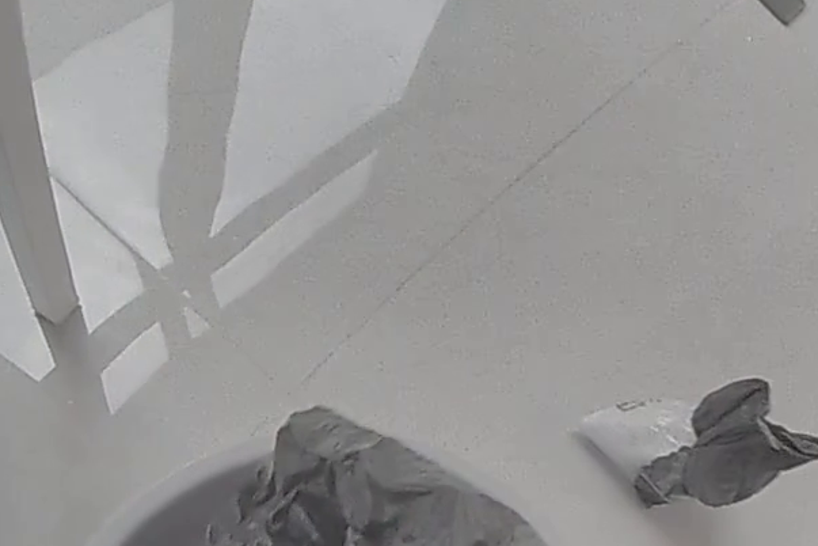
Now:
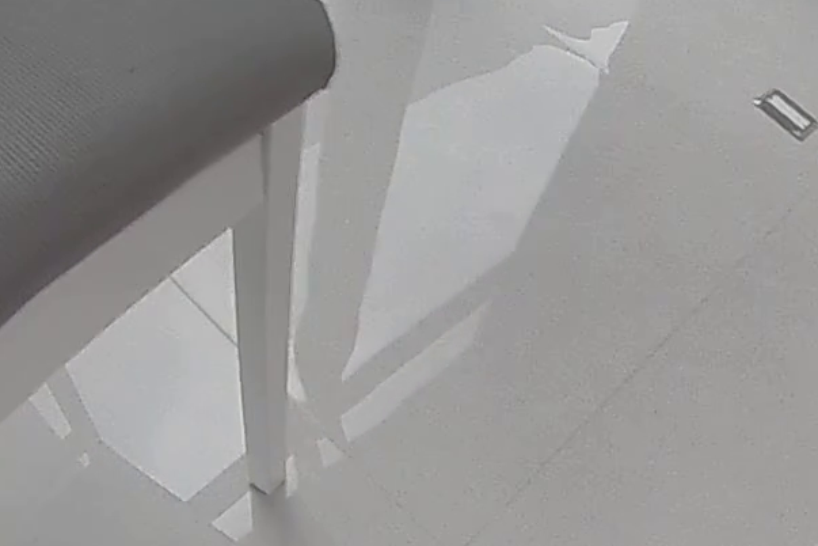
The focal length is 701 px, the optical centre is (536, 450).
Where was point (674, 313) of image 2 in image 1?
[566, 120]
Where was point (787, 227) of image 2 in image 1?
[697, 43]
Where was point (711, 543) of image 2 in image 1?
[605, 380]
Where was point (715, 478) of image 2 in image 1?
[610, 307]
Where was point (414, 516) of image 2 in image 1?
[241, 347]
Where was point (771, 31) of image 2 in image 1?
out of view
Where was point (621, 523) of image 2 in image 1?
[498, 355]
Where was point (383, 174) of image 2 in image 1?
out of view
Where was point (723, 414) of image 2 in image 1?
[620, 236]
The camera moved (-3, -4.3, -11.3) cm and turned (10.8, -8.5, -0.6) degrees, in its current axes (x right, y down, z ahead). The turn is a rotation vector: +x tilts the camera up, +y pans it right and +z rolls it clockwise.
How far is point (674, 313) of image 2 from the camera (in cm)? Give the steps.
Same point in image 1: (566, 120)
Lens distortion: too large to triangulate
Estimated depth: about 87.6 cm
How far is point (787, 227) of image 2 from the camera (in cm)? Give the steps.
Same point in image 1: (697, 43)
Lens distortion: too large to triangulate
Estimated depth: about 105.8 cm
